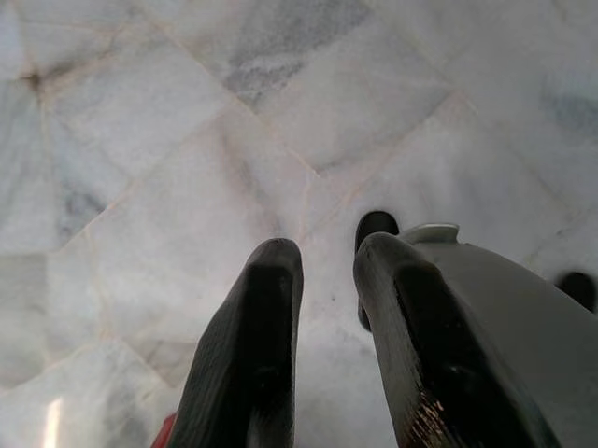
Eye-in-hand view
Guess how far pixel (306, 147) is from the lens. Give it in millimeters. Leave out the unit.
648

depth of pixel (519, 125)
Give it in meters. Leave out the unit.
0.613

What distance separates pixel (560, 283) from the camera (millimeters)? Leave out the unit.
620

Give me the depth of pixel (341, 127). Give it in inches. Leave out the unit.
25.2

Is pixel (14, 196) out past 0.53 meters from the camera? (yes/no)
yes

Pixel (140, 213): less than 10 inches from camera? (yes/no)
no

